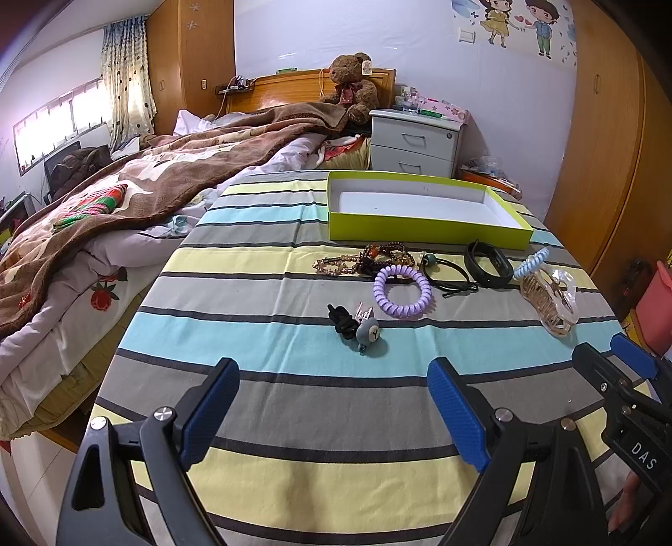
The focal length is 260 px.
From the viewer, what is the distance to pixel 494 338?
0.19 metres

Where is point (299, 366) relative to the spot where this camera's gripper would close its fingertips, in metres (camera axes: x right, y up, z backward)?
(-0.022, -0.019, -0.042)

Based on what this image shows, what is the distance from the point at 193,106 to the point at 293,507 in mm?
2381

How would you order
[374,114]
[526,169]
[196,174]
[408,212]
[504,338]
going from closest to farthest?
[504,338] → [408,212] → [196,174] → [374,114] → [526,169]

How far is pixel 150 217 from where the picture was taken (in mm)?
447

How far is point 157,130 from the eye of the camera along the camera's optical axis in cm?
176.3

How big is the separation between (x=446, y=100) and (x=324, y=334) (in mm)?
1563

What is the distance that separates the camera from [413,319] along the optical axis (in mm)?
204

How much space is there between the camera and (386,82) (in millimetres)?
1105

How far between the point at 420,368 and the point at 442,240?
172 millimetres

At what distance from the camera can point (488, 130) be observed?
1.06 m

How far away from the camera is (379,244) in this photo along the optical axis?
283 mm

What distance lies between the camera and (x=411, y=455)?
0.12m

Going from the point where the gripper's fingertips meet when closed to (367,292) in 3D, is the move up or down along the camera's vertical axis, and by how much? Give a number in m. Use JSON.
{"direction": "up", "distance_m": 0.032}

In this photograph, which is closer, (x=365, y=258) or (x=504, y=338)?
(x=504, y=338)

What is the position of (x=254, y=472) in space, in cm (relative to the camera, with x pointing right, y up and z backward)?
(-4.5, -10.6, -11.7)

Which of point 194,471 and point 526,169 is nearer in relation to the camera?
point 194,471

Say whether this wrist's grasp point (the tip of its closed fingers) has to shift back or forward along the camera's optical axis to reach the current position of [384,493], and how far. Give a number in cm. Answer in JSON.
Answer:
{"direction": "back", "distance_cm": 2.2}

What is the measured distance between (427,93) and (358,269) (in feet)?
4.93

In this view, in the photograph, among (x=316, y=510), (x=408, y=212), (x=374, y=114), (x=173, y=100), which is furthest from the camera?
(x=173, y=100)

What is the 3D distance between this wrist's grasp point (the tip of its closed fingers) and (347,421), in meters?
0.05

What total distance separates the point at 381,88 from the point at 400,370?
1565 mm

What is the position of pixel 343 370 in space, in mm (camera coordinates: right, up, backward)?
(8, -56, -171)

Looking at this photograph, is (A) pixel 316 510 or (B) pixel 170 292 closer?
(A) pixel 316 510

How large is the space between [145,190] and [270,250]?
72.4 cm

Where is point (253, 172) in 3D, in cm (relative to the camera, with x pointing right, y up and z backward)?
(-21.3, 31.6, -63.0)

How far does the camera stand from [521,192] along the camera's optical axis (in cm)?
99.9
